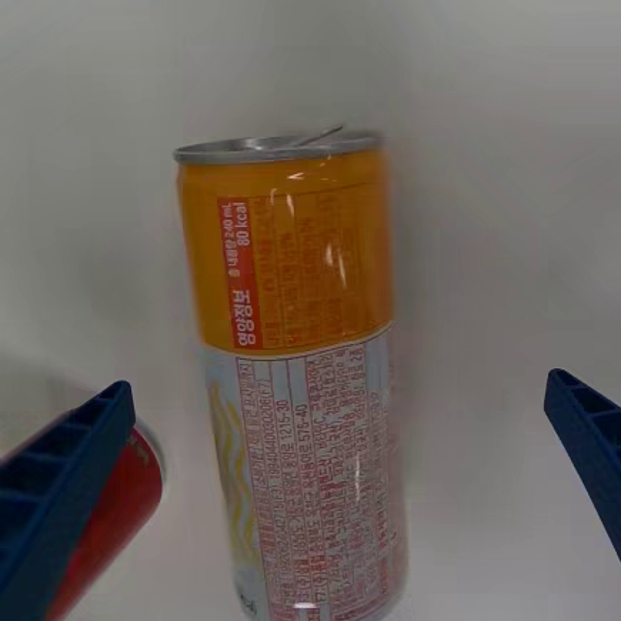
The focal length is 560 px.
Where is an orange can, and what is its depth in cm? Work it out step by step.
Position in the image: (297, 387)
Edge pixels: (209, 398), (391, 381)
Span in the image = √((391 - 209)² + (398 - 381)²) = 183 px
True span ≈ 4.5 cm
Distance = focal length × true span / span in the image = 560 × 4.5 / 183 = 13.8 cm
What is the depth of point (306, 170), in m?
0.12
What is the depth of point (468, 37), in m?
0.14
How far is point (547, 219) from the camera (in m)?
0.15
